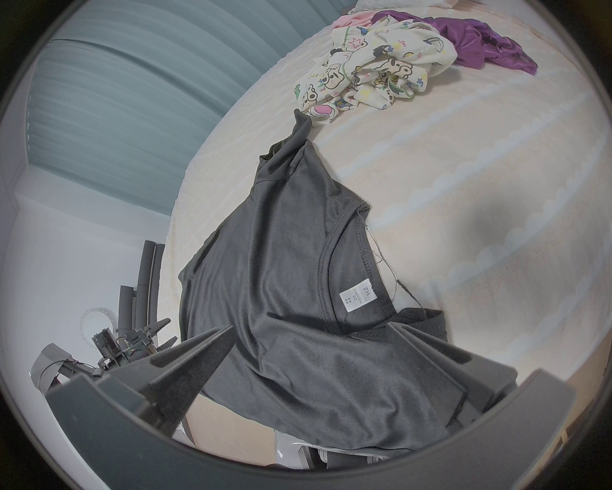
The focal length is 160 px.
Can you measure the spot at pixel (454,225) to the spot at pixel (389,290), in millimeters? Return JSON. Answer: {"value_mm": 80}
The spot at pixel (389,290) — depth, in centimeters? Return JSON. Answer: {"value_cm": 13.3}
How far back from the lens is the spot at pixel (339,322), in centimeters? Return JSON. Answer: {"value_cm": 14.8}
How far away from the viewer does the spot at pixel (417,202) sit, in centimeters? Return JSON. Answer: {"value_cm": 13.4}
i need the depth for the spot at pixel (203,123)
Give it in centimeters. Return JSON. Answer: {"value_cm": 110.6}
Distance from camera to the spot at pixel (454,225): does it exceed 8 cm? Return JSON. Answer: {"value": true}
